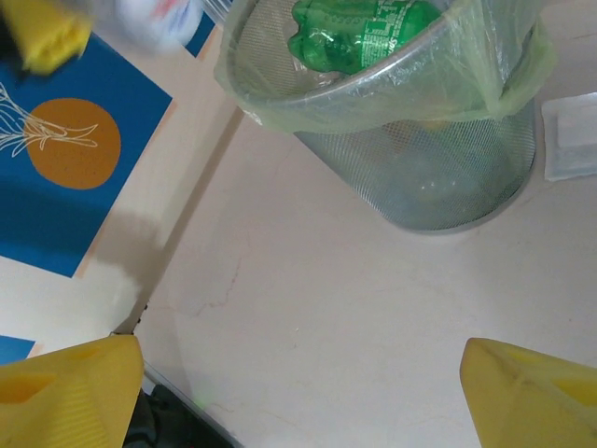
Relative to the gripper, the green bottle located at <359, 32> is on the right.
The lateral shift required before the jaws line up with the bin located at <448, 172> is 13.3 cm right.
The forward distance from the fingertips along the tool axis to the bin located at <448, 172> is 24.9 cm.
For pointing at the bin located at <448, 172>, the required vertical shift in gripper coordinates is down.
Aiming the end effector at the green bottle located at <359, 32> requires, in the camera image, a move up.
